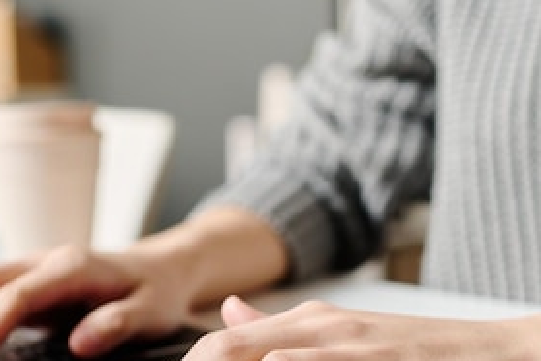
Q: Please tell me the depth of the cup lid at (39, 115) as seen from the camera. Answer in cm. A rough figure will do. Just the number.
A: 136
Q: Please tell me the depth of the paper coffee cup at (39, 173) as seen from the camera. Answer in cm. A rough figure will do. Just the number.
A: 137
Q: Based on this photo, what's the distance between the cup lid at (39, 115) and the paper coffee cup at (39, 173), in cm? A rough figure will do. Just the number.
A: 4
